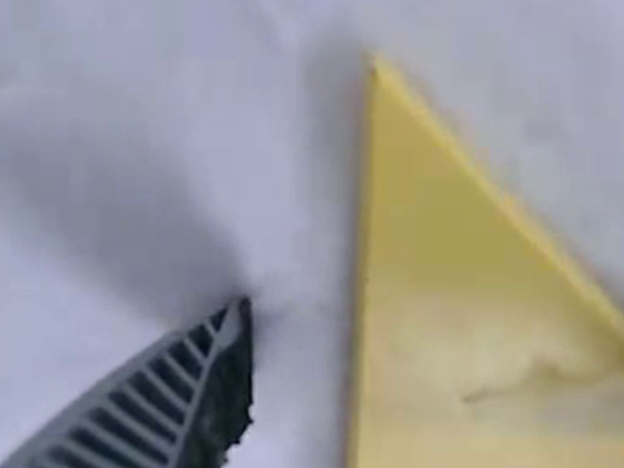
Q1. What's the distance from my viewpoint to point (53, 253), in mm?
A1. 116 millimetres.

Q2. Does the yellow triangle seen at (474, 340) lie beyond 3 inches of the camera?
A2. Yes.

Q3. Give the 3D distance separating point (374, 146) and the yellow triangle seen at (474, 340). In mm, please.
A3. 35 millimetres.

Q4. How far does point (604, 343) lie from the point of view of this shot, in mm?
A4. 119 millimetres.

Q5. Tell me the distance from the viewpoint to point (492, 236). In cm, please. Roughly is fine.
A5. 11 centimetres.

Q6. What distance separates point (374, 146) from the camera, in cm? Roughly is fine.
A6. 10 centimetres.

